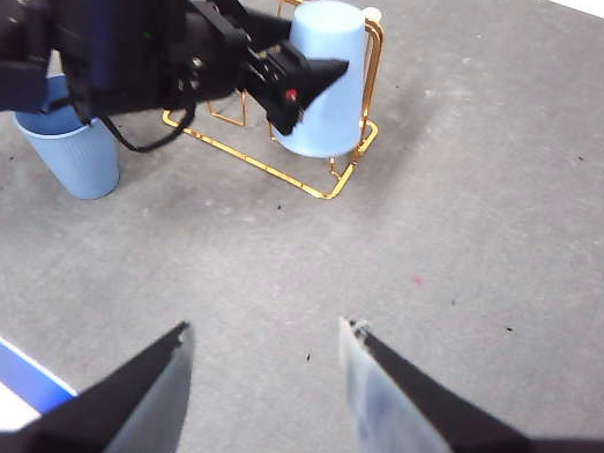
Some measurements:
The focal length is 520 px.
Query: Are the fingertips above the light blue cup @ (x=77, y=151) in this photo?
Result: no
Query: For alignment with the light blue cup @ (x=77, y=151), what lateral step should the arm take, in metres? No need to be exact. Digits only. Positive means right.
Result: -0.18
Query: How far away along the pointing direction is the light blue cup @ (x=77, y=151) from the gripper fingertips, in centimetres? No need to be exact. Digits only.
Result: 36
